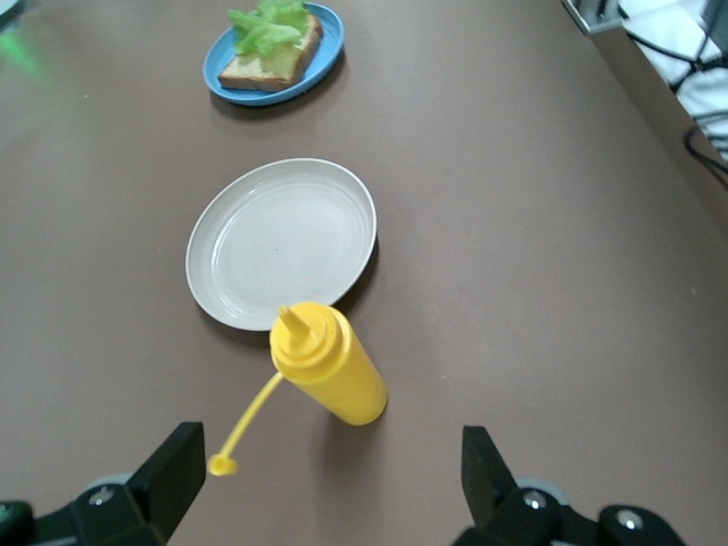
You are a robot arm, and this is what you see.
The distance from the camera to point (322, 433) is 0.36 m.
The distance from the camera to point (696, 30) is 0.46 m.
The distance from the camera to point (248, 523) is 0.34 m.
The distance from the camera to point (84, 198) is 0.57 m.
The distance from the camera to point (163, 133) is 0.59 m.
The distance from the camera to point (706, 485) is 0.29 m.
